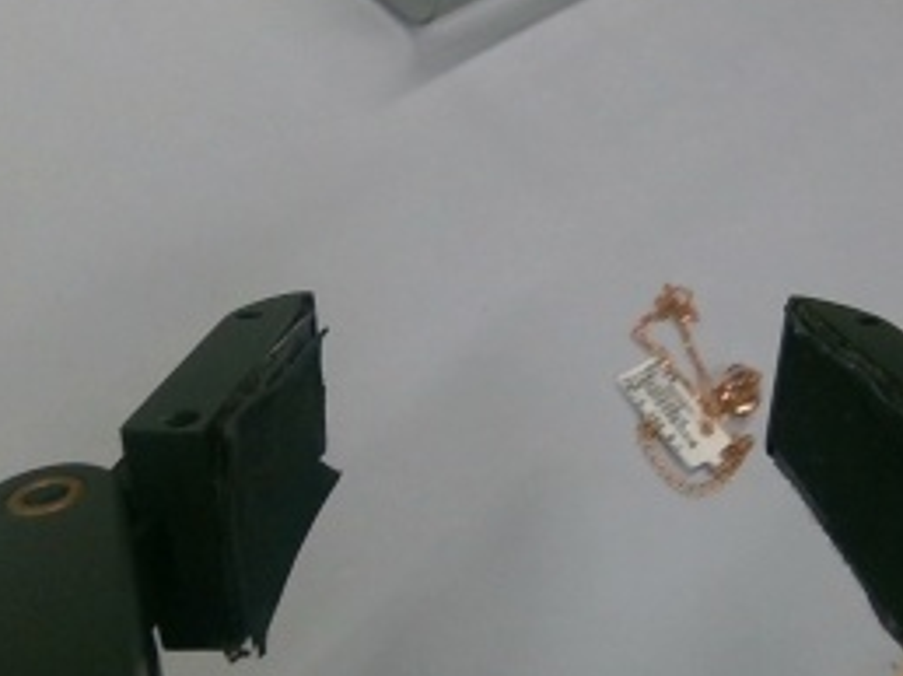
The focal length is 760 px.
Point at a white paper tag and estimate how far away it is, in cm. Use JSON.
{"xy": [656, 394], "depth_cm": 19.7}
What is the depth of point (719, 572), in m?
0.177
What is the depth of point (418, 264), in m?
0.207
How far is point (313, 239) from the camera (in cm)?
20.6
